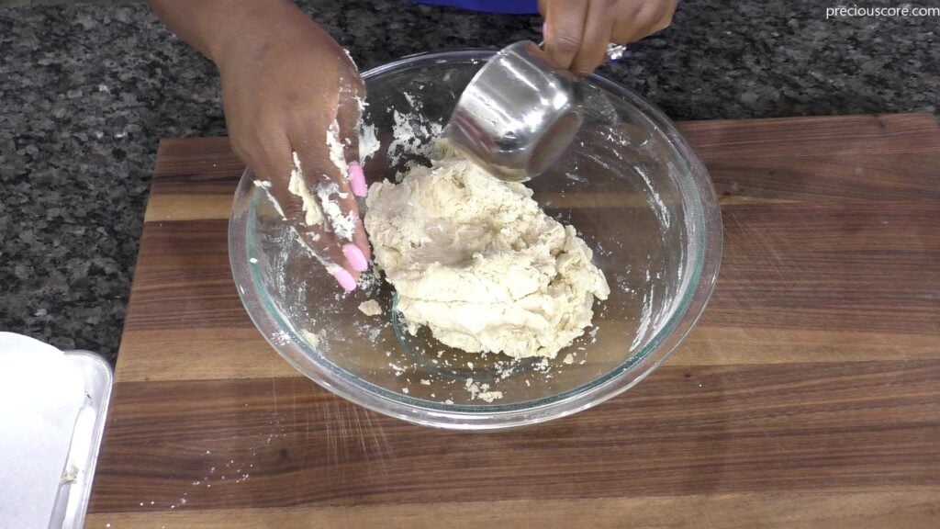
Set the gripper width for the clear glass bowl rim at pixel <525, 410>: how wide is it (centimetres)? The clear glass bowl rim at pixel <525, 410>: about 25.5 cm.
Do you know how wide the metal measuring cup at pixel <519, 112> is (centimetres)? Close to 6.6 cm.
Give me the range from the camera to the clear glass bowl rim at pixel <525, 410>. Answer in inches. Close to 19.6 in.
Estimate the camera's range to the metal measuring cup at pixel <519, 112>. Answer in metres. The camera is 0.532 m from the metal measuring cup at pixel <519, 112>.
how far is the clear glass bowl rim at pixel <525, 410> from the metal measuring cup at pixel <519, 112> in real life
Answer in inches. 6.5 in
